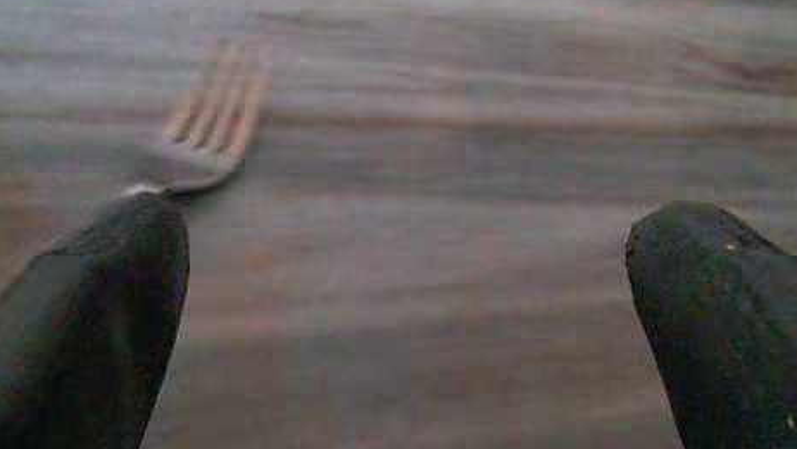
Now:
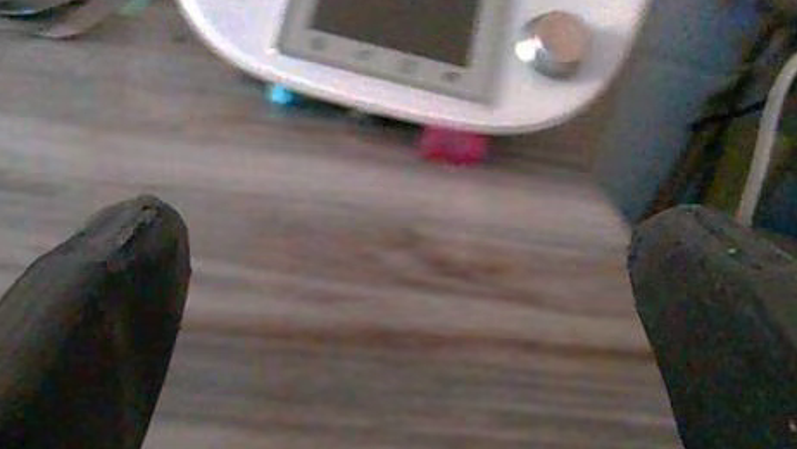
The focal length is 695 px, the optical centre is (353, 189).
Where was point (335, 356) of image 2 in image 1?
[717, 150]
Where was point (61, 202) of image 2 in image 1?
[379, 36]
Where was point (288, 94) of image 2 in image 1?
out of view
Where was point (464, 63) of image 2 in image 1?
out of view
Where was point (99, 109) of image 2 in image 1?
out of view
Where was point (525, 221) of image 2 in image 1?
[779, 32]
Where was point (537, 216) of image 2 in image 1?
[784, 28]
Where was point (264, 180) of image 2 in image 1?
[531, 9]
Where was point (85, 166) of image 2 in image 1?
[371, 5]
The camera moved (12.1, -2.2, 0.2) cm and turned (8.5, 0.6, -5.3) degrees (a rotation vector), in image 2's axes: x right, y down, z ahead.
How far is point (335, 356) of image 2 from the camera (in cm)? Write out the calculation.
Same point in image 1: (717, 150)
Lens distortion: small
Without the rotation = (717, 150) rotated by (-8.5, -0.6, 5.3) degrees = (707, 287)
Parallax in x = 707 - 335 = 372 px
Pixels from centre = 707 - 353 = 354 px
Depth = (focal length * move right - pixels from centre * move ahead) / parallax = (695 * 12.1 - 354 * 0.2) / 372 = (8409.5 - 70.8) / 372 = 8338.7 / 372 = 22.4 cm
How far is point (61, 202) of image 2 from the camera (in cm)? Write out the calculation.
Same point in image 1: (379, 36)
Lens distortion: small
Without the rotation = (379, 36) rotated by (-8.5, -0.6, 5.3) degrees = (380, 144)
Parallax in x = 380 - 61 = 319 px
Pixels from centre = 380 - 353 = 27 px
Depth = (focal length * move right - pixels from centre * move ahead) / parallax = (695 * 12.1 - 27 * 0.2) / 319 = (8409.5 - 5.4) / 319 = 8404.1 / 319 = 26.3 cm
